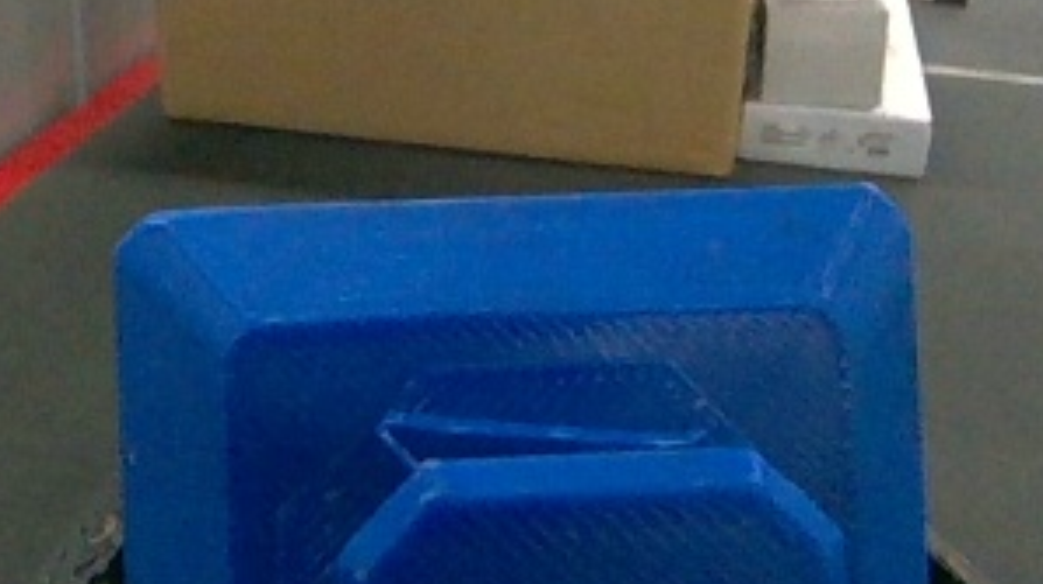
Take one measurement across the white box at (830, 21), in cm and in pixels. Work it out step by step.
Real span ~ 8.8 cm
Edge pixels: (766, 20), (885, 23)
Span in the image = sqrt((885 - 766)**2 + (23 - 20)**2) = 119 px
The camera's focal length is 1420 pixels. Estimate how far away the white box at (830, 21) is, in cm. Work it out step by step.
Depth = focal length * real span / span in the image = 1420 * 8.8 / 119 = 105.0 cm
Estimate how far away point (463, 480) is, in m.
0.07
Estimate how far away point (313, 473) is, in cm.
7.3
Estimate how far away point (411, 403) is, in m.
0.07
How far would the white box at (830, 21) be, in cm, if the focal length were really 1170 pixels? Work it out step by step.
Depth = focal length * real span / span in the image = 1170 * 8.8 / 119 = 86.5 cm
